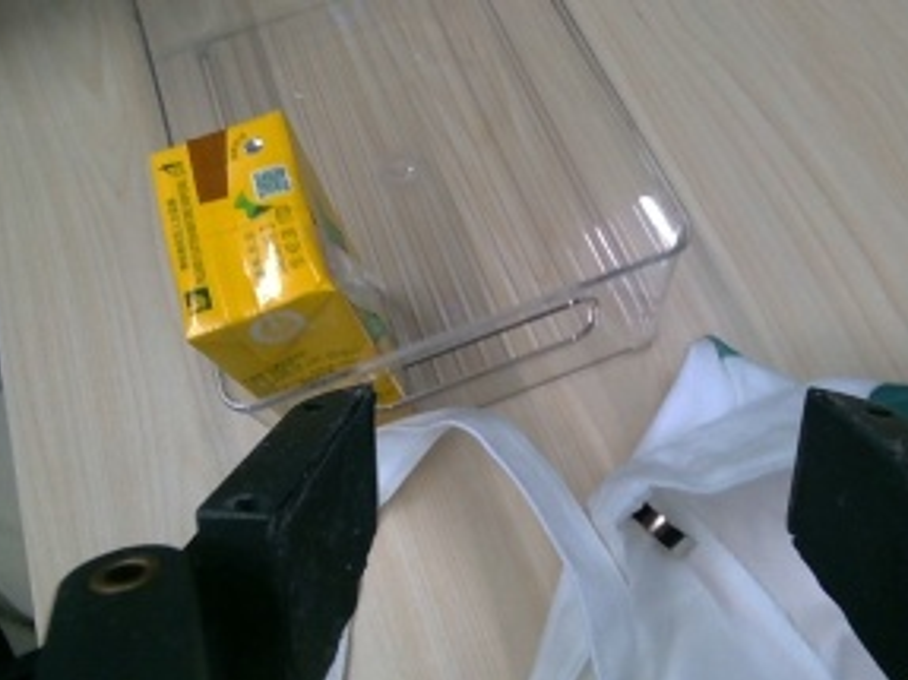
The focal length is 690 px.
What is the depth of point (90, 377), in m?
0.297
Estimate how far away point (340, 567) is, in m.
0.083
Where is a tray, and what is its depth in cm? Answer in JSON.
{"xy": [482, 162], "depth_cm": 32.7}
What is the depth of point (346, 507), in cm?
8.5
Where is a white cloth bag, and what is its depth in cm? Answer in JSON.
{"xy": [703, 662], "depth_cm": 21.5}
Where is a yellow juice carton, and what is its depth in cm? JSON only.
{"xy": [283, 311], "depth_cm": 17.7}
